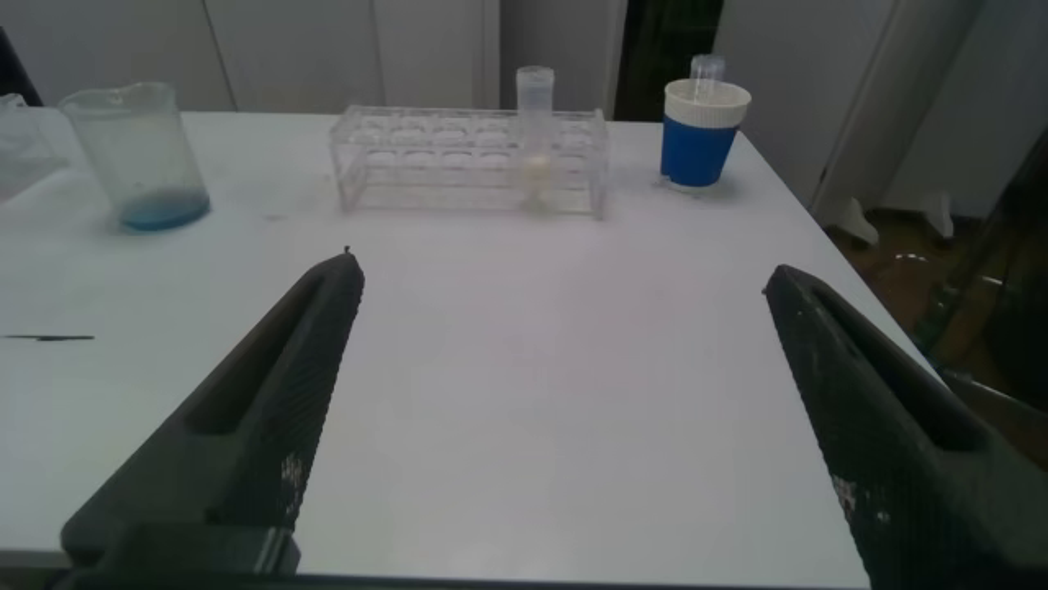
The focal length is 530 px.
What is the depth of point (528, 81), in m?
0.436
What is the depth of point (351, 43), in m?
1.289
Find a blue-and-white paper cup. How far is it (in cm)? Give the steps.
Location: (704, 117)
Edges: (702, 185), (708, 88)
Span in pixels = √((708 − 702)² + (185 − 88)²) = 97 px
Real span ≈ 9.0 cm
Distance = focal length × real span / span in pixels = 530 × 9.0 / 97 = 49.2 cm
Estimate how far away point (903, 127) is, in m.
1.615
